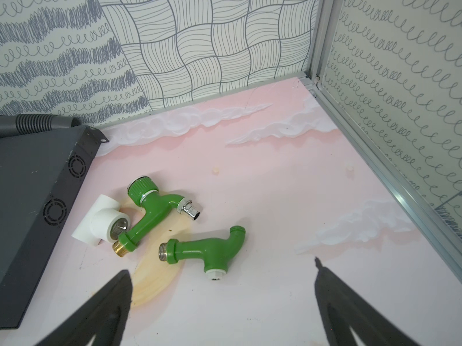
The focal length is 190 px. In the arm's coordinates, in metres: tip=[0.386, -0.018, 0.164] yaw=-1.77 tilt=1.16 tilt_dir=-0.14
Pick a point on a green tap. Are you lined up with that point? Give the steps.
Green tap: pixel (215, 250)
Where the gripper would land if lowered straight down: (242, 314)
Offset right in the image ≈ -0.027 m
Offset up in the image ≈ 0.056 m
Image right, in the arm's axes = (cos(yaw), sin(yaw)) = (cos(-1.77), sin(-1.77)) = (-0.198, -0.980)
Image up, in the arm's axes = (-sin(yaw), cos(yaw)) = (0.980, -0.198)
Move = offset right · image right + offset up · image up = -0.027 · (-0.198, -0.980) + 0.056 · (0.980, -0.198) = (0.060, 0.015) m
Goal = tip + move = (0.386, -0.018) + (0.060, 0.015) = (0.446, -0.003) m
Distance to move = √(0.060² + 0.015²) = 0.062 m
Lined up (within 0.02 m)? 0.062 ≥ 0.02, so no
